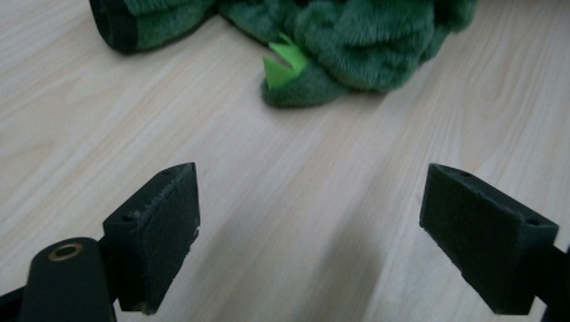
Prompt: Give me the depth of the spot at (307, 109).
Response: 14.9 cm

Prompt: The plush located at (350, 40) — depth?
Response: 12.9 cm

